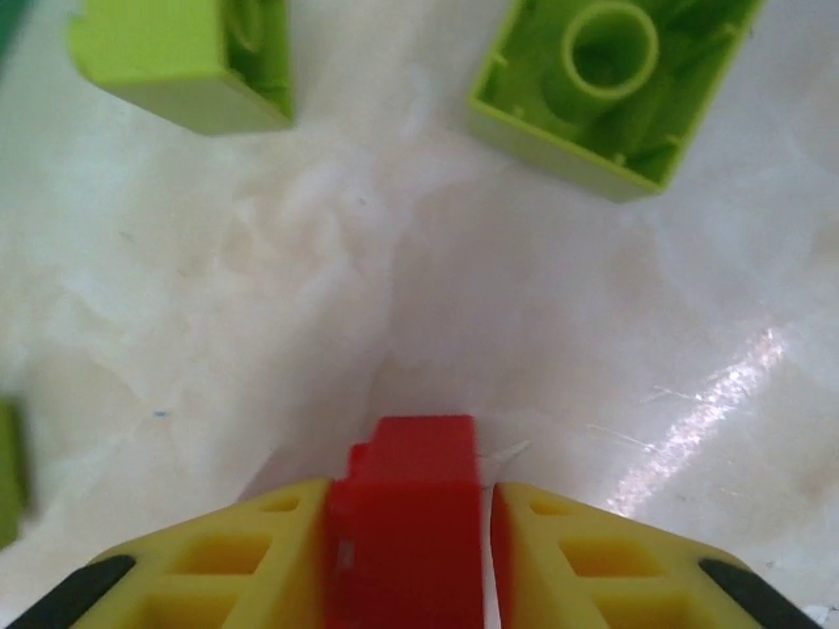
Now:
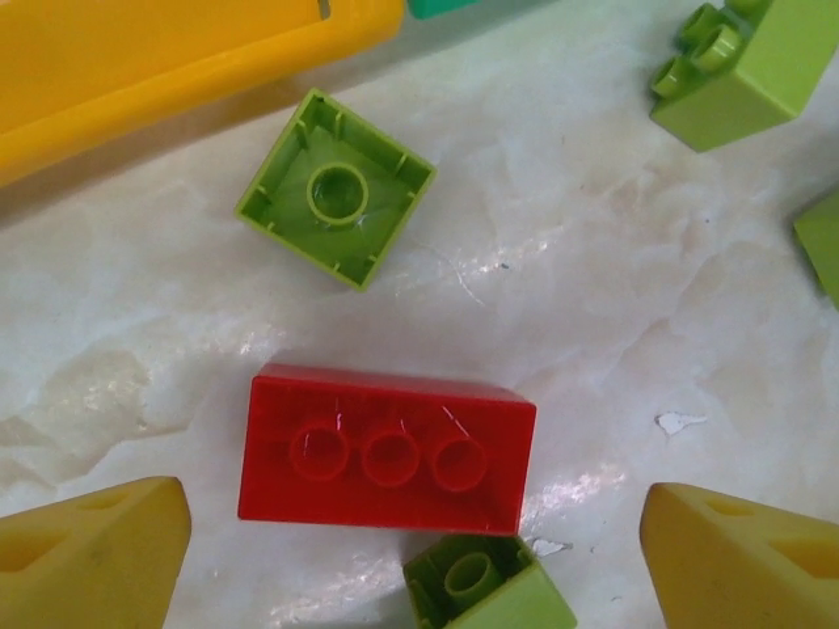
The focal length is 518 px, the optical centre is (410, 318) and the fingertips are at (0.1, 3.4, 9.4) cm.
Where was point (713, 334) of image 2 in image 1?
[465, 338]
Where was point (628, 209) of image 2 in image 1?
[251, 258]
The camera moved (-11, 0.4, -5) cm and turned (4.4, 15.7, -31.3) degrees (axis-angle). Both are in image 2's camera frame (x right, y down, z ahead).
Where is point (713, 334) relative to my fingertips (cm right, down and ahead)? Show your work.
In image 1: (465, 338)
Lens distortion: small
Corrected for the turn = (465, 338) rotated by (-4.4, -15.7, 31.3) degrees = (299, 364)
Disparity in x = 299 − 713 = -414 px
Pixels from centre = 299 − 410 = -111 px
Depth = (focal length × move right − pixels from centre × move ahead) / disparity = (518 × (-11) − (-111) × (-5)) / (-414) = (-5698 − 555) / (-414) = -6253 / (-414) = 15.1 cm
Right of the camera = (x − centre x) × depth / focal length = (713 − 410) × 15.1 / 518 = 8.8 cm
Down from the camera = (y − centre y) × depth / focal length = (334 − 318) × 15.1 / 518 = 0.5 cm
Offset = (right, down, depth) − fingertips = (8.8, 0.5, 15.1) − (0.1, 3.4, 9.4) = (8.7, -2.9, 5.7) cm
Would closing now pinch that exact spot? no
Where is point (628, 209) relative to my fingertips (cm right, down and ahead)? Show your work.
In image 1: (251, 258)
Lens distortion: small
Corrected for the turn = (251, 258) rotated by (-4.4, -15.7, 31.3) degrees = (141, 169)
Disparity in x = 141 − 628 = -487 px
Pixels from centre = 141 − 410 = -269 px
Depth = (focal length × move right − pixels from centre × move ahead) / disparity = (518 × (-11) − (-269) × (-5)) / (-487) = (-5698 − 1345) / (-487) = -7043 / (-487) = 14.5 cm
Right of the camera = (x − centre x) × depth / focal length = (628 − 410) × 14.5 / 518 = 6.1 cm
Down from the camera = (y − centre y) × depth / focal length = (209 − 318) × 14.5 / 518 = -3.1 cm
Offset = (right, down, depth) − fingertips = (6.1, -3.1, 14.5) − (0.1, 3.4, 9.4) = (6.0, -6.5, 5.1) cm
Would closing now pinch that exact spot? no
